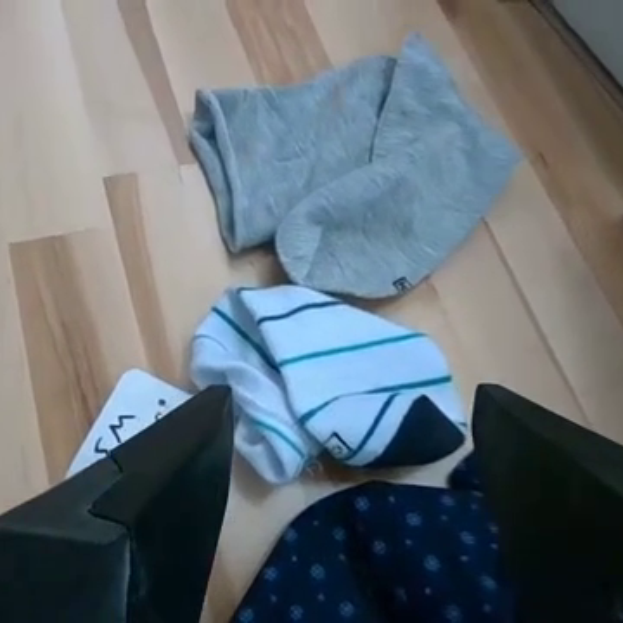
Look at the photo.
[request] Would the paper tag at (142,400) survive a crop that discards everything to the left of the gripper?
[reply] no
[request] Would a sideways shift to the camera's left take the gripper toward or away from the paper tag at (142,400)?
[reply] toward
